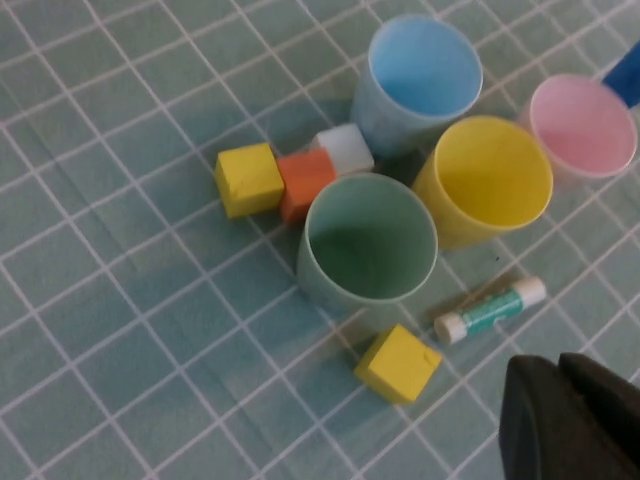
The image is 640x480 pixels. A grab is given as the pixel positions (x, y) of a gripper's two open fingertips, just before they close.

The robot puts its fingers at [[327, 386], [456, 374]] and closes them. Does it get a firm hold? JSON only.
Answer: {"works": true}

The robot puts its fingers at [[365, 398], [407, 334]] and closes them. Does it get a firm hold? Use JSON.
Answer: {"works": false, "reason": "blocked"}

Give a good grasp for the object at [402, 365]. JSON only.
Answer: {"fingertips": [[342, 412], [444, 339]]}

